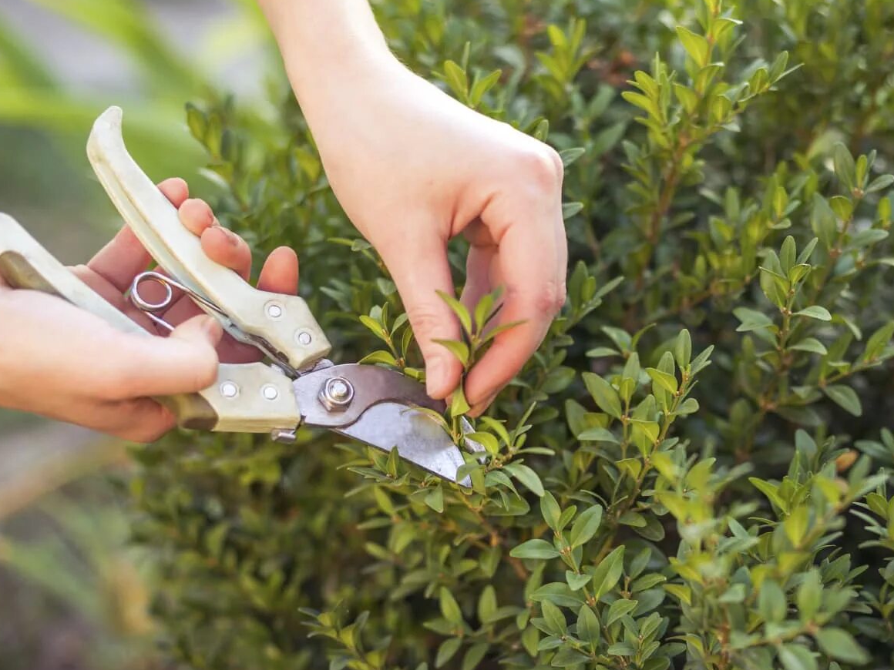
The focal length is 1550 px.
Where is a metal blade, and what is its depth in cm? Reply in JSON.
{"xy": [380, 413], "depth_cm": 55.3}
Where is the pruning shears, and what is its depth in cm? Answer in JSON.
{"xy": [243, 315], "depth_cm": 55.7}
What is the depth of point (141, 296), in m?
0.58
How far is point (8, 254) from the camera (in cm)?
53.4
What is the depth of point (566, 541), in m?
0.52
